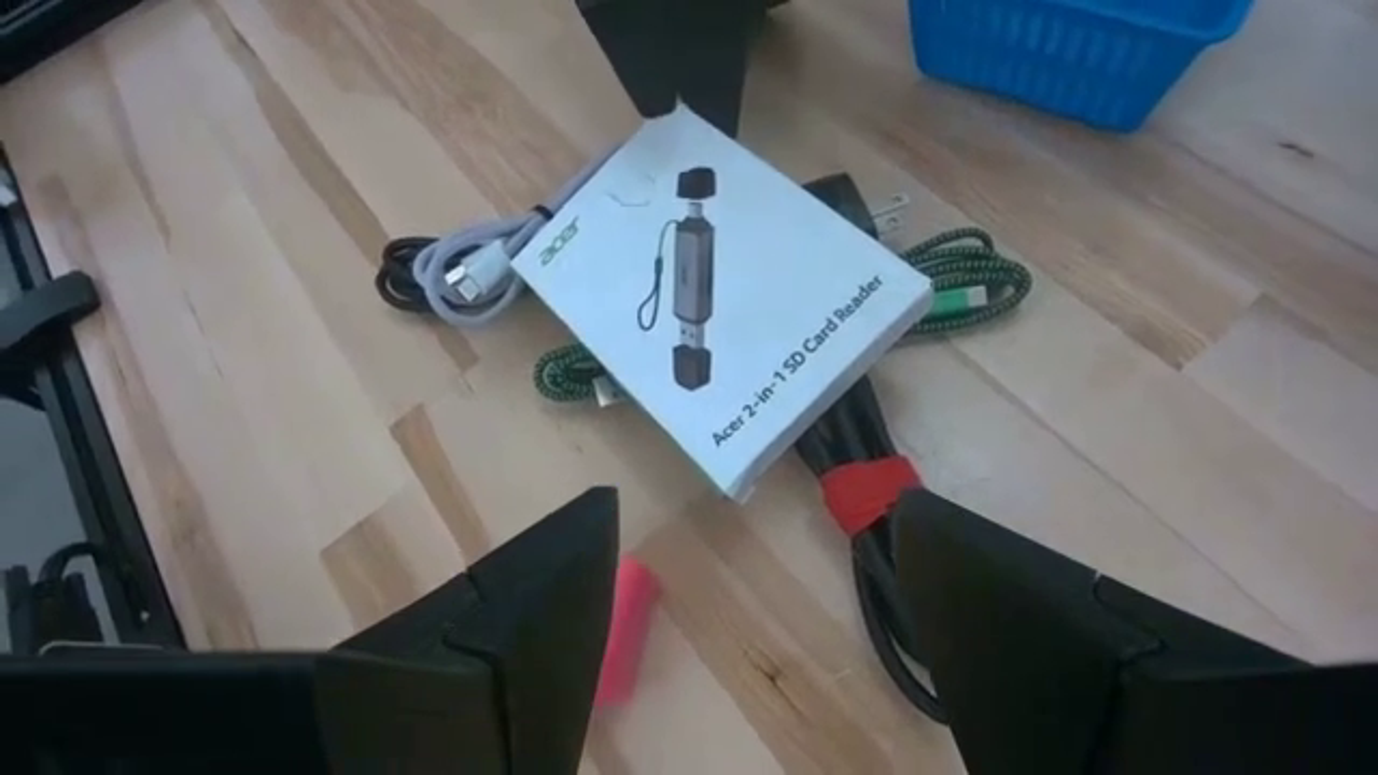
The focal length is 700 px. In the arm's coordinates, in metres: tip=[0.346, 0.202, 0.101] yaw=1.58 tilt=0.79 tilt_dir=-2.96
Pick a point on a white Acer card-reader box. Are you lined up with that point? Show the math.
White Acer card-reader box: pixel (722, 302)
Spot straight below the gripper: (789, 605)
Error right in the image ~ -0.014 m
Error up in the image ~ 0.084 m
Image right, in the arm's axes = (cos(yaw), sin(yaw)) = (cos(1.58), sin(1.58)) = (-0.009, 1.000)
Image up, in the arm's axes = (-sin(yaw), cos(yaw)) = (-1.000, -0.009)
Move = error right * image right + error up * image up = -0.014 * (-0.009, 1.000) + 0.084 * (-1.000, -0.009) = (-0.084, -0.015) m
Goal = tip + move = (0.346, 0.202) + (-0.084, -0.015) = (0.262, 0.187) m
Length of the move = sqrt((-0.084)**2 + (-0.015)**2) = 0.085 m
Lined up (within 0.02 m)? 0.085 >= 0.02, so no
